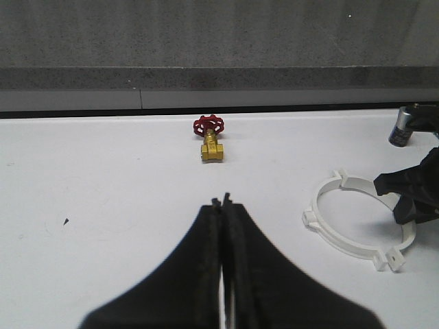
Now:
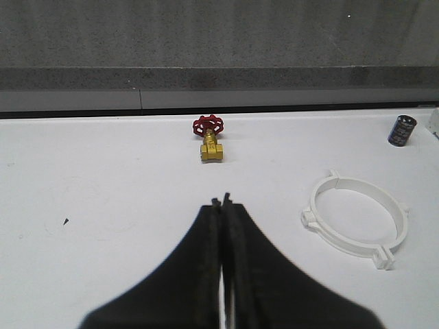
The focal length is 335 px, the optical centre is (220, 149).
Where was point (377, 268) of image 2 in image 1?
[377, 270]
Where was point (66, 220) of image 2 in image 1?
[67, 220]
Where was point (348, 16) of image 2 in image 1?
[349, 16]
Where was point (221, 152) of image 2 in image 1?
[221, 152]
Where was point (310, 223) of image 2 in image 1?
[311, 223]
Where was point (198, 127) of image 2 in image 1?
[199, 127]
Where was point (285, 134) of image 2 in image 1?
[286, 134]
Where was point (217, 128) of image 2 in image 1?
[217, 128]
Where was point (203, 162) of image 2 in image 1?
[203, 162]
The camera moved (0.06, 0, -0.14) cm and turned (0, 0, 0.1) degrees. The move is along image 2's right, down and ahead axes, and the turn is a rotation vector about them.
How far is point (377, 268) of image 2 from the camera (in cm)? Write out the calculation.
Same point in image 1: (377, 270)
Lens distortion: small
Corrected for the turn = (377, 270) rotated by (0, 0, -0.1) degrees = (377, 270)
Parallax in y = 270 - 268 = 2 px, too small to triangulate
Estimated depth ≈ 40.1 cm
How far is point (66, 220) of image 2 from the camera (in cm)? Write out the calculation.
Same point in image 1: (67, 220)
Lens distortion: small
Corrected for the turn = (67, 220) rotated by (0, 0, -0.1) degrees = (67, 220)
Parallax in x = 67 - 66 = 1 px, too small to triangulate
Estimated depth ≈ 43.4 cm
